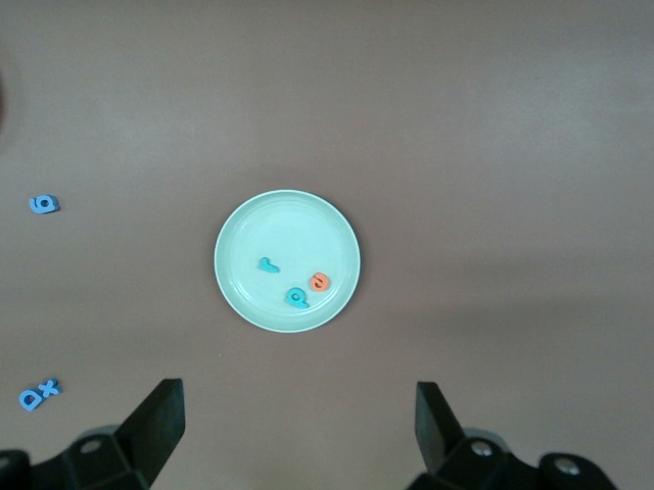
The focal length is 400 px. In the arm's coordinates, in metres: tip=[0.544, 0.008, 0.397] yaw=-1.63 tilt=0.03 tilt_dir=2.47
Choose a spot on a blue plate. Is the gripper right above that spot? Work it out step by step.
Blue plate: pixel (287, 257)
Going straight down, the gripper lands at: (323, 250)
Offset right in the image ~ -0.050 m
Offset up in the image ~ -0.010 m
Image right, in the arm's axes = (cos(yaw), sin(yaw)) = (cos(-1.63), sin(-1.63)) = (-0.059, -0.998)
Image up, in the arm's axes = (-sin(yaw), cos(yaw)) = (0.998, -0.059)
Move = offset right * image right + offset up * image up = -0.050 * (-0.059, -0.998) + (-0.010) * (0.998, -0.059) = (-0.007, 0.050) m
New position = tip + move = (0.544, 0.008) + (-0.007, 0.050) = (0.537, 0.058) m
Length of the move = sqrt((-0.007)**2 + 0.050**2) = 0.050 m
Lined up (within 0.02 m)? 0.050 >= 0.02, so no
